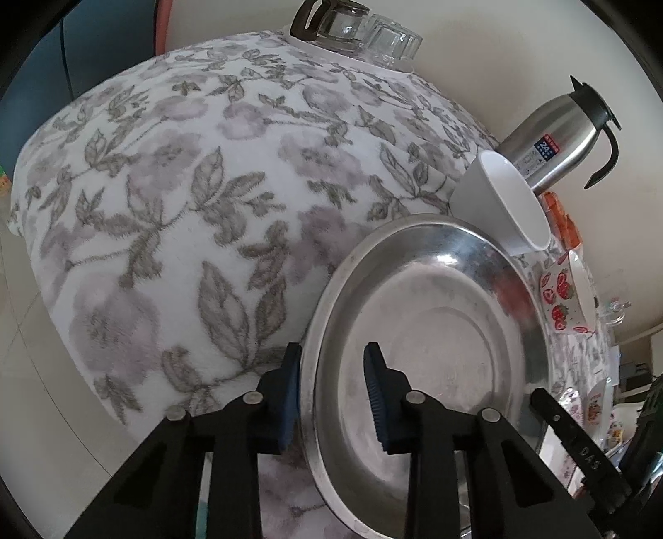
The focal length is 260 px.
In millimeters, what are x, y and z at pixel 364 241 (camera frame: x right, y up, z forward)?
(18, 24, 136)

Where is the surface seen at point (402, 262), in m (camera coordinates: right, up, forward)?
(0.049, 0.016, 0.170)

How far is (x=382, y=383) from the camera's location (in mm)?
90

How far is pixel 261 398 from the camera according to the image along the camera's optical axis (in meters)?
0.076

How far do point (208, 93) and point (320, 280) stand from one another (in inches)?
9.07

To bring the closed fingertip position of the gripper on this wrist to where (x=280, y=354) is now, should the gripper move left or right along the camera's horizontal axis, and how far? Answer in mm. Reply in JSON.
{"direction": "left", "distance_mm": 27}

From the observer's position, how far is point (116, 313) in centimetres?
10.7

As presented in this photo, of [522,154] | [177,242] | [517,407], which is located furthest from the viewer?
[522,154]

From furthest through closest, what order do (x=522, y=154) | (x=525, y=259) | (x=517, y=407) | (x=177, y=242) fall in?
(x=522, y=154)
(x=525, y=259)
(x=517, y=407)
(x=177, y=242)

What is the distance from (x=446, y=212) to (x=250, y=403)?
228 mm

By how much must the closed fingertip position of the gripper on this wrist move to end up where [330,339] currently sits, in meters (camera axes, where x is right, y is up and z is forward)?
(0.000, 0.006, 0.002)

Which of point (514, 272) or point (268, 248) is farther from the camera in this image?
point (514, 272)

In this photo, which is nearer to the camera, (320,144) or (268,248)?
(268,248)

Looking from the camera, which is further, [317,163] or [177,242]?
[317,163]

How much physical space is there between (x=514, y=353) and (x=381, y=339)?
0.144 meters

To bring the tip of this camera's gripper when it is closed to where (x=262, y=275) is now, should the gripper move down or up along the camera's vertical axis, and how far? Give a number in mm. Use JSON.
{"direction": "up", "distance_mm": 40}

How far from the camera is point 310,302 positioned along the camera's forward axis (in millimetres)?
149

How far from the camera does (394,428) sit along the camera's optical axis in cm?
6.9

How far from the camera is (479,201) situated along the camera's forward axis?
18.1 centimetres

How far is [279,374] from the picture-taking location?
9.3 centimetres

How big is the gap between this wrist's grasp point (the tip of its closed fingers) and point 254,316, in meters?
0.045

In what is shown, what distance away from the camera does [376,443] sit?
0.129 metres

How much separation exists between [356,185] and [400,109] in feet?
0.643

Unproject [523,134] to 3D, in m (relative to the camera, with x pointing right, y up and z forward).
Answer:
(0.336, 0.261, 0.286)

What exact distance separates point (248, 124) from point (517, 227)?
0.790ft

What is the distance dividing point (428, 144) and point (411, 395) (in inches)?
11.50

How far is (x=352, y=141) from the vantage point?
0.213m
